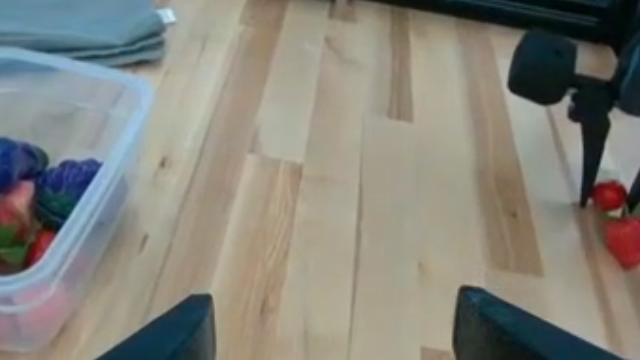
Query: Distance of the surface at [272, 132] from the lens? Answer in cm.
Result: 49.5 cm
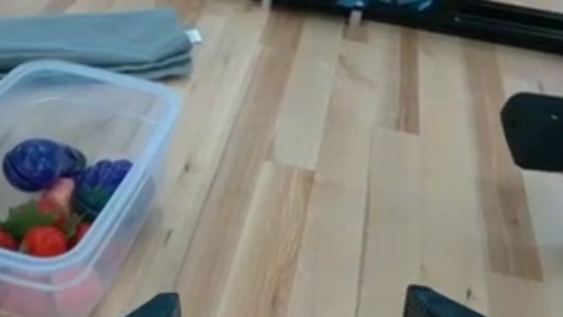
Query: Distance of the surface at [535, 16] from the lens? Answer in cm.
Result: 73.6 cm
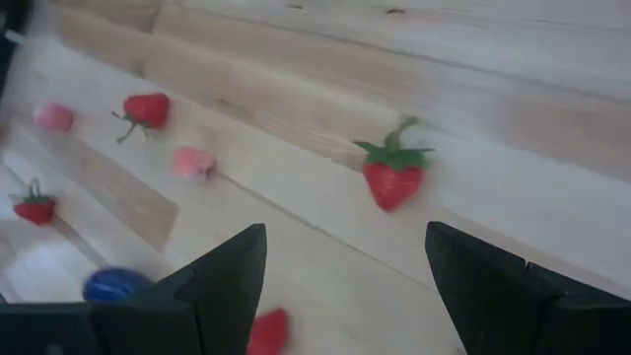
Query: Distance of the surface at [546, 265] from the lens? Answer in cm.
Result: 15.5 cm
